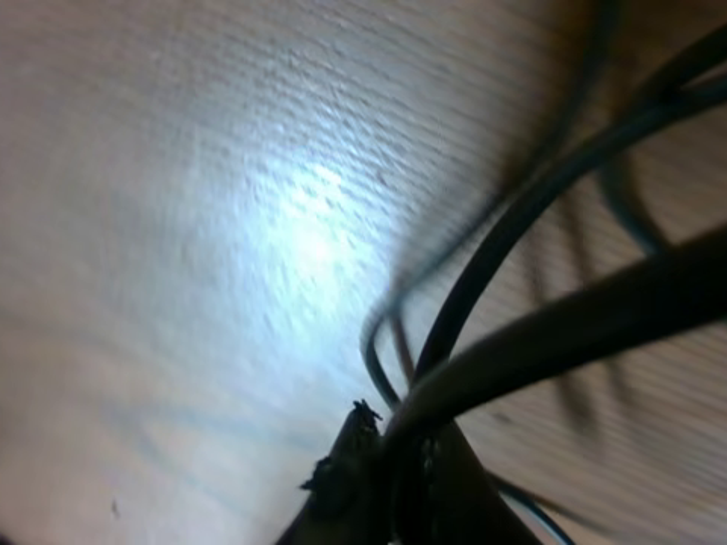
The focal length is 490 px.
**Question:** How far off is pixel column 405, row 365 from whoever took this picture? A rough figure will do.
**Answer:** 17 centimeters

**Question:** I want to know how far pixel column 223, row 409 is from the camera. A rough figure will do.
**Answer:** 20 centimeters

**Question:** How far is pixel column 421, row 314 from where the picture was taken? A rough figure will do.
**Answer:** 15 centimeters

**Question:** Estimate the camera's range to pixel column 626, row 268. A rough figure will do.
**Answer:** 13 centimeters

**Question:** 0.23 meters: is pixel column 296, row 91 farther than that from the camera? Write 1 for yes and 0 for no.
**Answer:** 0

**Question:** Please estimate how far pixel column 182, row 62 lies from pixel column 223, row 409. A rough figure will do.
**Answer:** 13 centimeters

